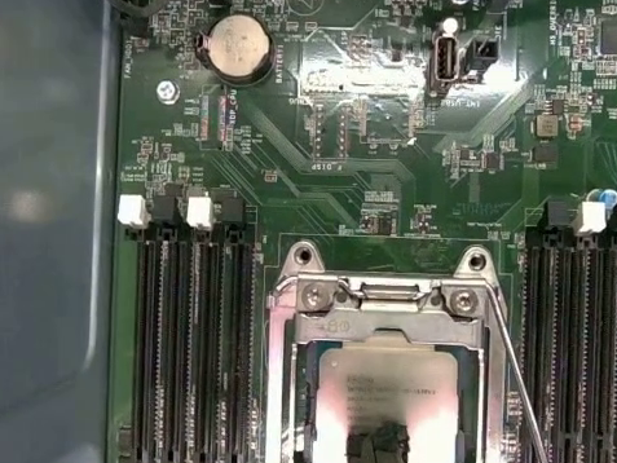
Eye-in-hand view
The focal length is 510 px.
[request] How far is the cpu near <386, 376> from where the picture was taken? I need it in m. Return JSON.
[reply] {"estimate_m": 0.157}
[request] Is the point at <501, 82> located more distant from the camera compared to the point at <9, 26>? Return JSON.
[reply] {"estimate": true}
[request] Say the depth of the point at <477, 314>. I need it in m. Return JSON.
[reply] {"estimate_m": 0.157}
